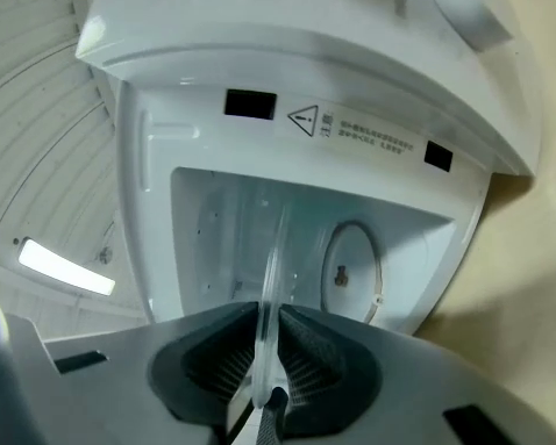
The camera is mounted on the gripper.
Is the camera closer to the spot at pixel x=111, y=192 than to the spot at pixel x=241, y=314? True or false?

false

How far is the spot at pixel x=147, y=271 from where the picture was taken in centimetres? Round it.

~12 cm

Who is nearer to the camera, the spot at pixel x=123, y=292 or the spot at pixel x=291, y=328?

the spot at pixel x=291, y=328

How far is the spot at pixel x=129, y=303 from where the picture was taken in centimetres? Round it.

~204 cm

